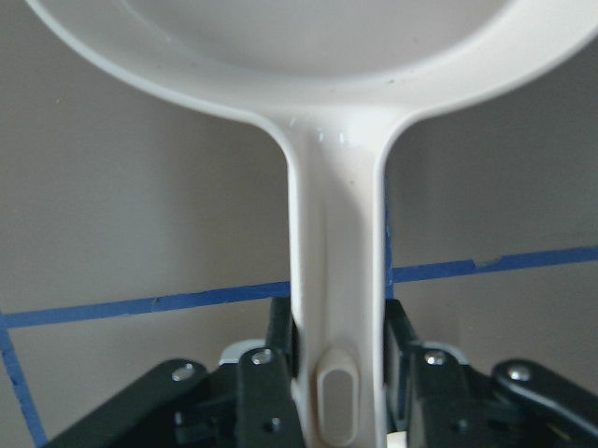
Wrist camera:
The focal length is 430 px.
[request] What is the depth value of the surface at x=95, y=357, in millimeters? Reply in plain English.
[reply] The camera is separated from the surface at x=95, y=357 by 257 mm.
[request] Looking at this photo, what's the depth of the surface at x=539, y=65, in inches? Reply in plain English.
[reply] The camera sees the surface at x=539, y=65 at a depth of 5.7 in.
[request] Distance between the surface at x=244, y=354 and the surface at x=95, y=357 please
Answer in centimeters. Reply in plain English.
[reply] As the crow flies, the surface at x=244, y=354 to the surface at x=95, y=357 is 19.2 cm.
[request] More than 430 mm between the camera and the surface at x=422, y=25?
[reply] No
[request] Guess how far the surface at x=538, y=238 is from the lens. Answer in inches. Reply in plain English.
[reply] From the viewpoint of this photo, the surface at x=538, y=238 is 9.8 in away.
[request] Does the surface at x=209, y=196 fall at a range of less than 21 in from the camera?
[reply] Yes
